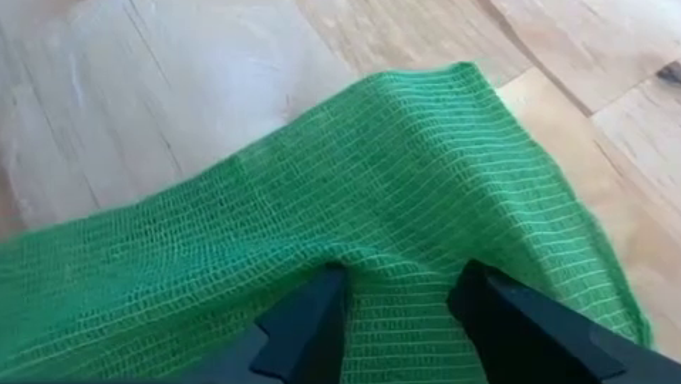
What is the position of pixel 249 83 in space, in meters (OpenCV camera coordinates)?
(-0.027, -0.033, 0.141)

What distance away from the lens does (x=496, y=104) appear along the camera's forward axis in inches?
4.80

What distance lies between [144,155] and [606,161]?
128 millimetres

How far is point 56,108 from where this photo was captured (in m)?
0.147

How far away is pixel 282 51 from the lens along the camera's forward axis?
143 mm

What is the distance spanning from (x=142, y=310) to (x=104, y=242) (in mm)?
26

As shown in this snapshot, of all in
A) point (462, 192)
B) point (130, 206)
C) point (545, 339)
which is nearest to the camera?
point (545, 339)

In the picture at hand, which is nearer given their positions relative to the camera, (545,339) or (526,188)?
(545,339)

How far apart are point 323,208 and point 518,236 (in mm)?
48

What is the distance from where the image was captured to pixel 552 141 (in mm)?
120

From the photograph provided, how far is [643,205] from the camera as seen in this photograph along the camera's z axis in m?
0.111

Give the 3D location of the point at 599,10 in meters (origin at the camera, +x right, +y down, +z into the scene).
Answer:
(0.077, -0.054, 0.132)

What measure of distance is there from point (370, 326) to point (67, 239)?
8.4 centimetres

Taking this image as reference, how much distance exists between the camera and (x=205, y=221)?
0.122 m

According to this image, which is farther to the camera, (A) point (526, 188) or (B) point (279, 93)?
(B) point (279, 93)

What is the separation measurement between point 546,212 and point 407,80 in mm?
50

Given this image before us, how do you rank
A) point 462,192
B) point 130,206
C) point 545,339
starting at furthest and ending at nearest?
point 130,206 → point 462,192 → point 545,339

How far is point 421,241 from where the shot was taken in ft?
0.362

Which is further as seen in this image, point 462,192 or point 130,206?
point 130,206

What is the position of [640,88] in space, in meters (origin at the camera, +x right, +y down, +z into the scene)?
(0.082, -0.028, 0.121)

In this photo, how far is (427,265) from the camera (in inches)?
4.29

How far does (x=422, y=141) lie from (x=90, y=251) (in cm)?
9.1

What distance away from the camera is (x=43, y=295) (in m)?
0.121
